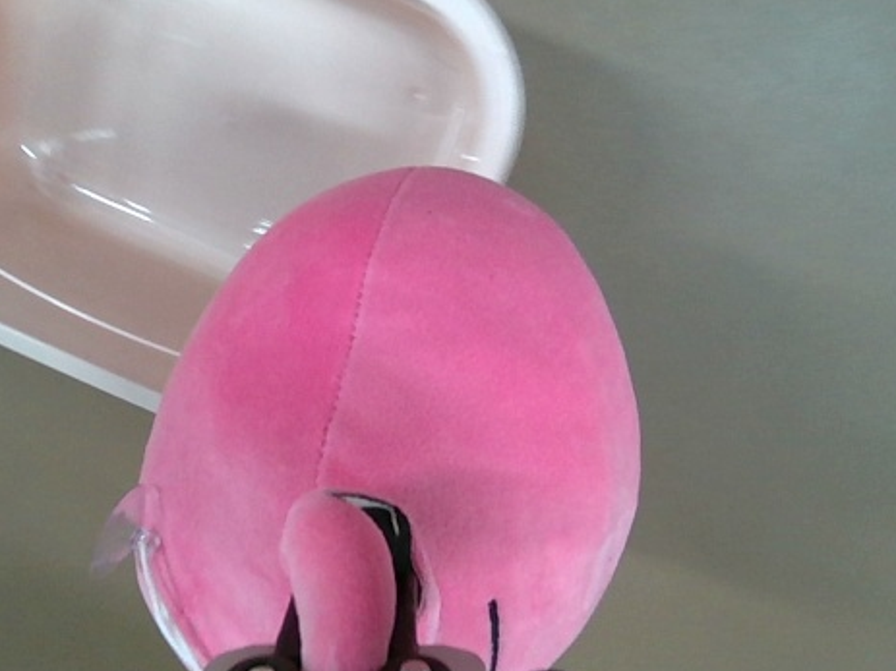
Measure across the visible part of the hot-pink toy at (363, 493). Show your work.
True size: about 14.2 cm
Edge pixels: (192, 665), (587, 270)
Size in pixels = sqrt((587 - 192)^2 + (665 - 270)^2) = 559 px
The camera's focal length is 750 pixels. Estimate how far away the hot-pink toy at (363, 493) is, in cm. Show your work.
Distance from the camera = focal length * true size / size in pixels = 750 * 14.2 / 559 = 19.1 cm
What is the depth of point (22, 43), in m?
0.45
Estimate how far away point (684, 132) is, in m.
0.42
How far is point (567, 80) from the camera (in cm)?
41.8
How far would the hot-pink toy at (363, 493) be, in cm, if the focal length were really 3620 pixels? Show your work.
Distance from the camera = focal length * true size / size in pixels = 3620 * 14.2 / 559 = 92.0 cm
